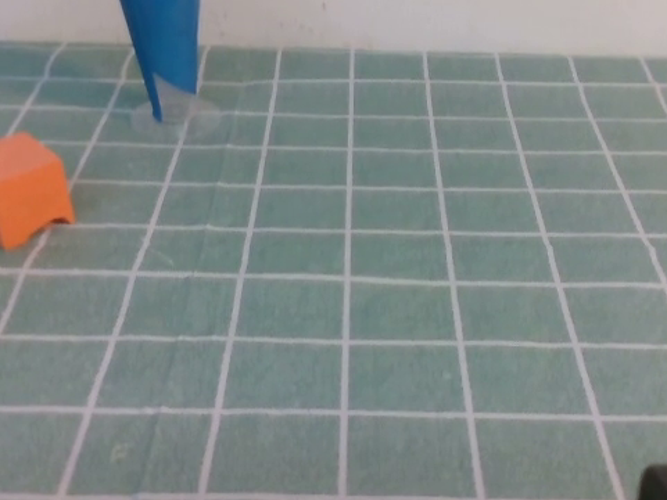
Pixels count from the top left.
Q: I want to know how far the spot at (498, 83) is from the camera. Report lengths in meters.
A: Roughly 0.570 meters from the viewpoint.
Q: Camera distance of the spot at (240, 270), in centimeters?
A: About 40.5 centimeters from the camera.
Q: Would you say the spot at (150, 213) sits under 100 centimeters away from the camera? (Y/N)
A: Y
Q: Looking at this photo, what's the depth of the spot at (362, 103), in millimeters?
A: Close to 545 millimeters.
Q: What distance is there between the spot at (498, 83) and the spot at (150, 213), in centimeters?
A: About 26.1 centimeters apart.
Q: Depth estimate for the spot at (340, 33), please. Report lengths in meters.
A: It's about 0.601 meters away.
